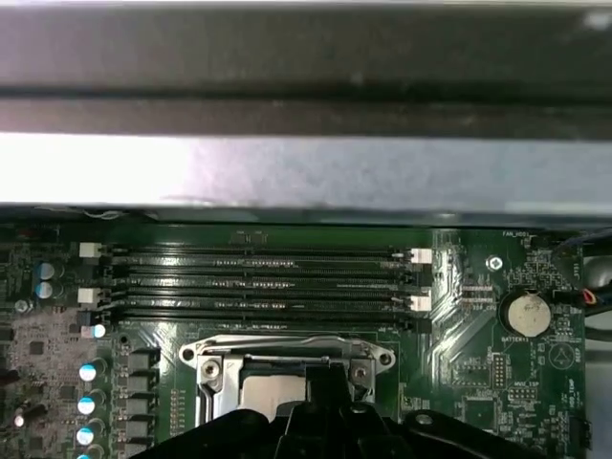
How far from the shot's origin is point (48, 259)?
0.18m

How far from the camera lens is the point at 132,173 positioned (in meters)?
0.04

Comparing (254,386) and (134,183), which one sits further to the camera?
(254,386)

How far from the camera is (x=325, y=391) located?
130mm

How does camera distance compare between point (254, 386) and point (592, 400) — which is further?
point (592, 400)

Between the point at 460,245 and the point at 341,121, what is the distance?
166mm

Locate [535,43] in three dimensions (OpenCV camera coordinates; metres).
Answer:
(0.021, -0.017, 0.033)

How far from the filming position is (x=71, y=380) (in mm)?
181

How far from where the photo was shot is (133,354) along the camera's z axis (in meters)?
0.17

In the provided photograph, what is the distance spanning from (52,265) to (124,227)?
0.122ft

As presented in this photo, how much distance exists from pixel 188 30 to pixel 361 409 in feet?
0.36

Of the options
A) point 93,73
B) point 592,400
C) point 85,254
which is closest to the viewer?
point 93,73

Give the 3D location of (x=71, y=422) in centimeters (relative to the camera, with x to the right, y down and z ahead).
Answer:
(-11.2, 9.1, 18.0)

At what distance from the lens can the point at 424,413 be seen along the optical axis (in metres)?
0.11

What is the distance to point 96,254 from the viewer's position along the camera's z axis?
167 mm

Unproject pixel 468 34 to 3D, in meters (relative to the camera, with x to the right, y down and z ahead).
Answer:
(0.015, -0.018, 0.033)

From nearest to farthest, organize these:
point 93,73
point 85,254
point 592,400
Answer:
point 93,73 → point 85,254 → point 592,400

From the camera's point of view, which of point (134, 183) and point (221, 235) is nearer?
point (134, 183)

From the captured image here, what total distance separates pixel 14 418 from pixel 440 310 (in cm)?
21.0

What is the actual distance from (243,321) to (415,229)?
0.09m

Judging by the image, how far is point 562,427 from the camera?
17.8cm

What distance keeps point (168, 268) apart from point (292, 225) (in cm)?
6.2

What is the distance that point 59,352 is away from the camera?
7.16 inches
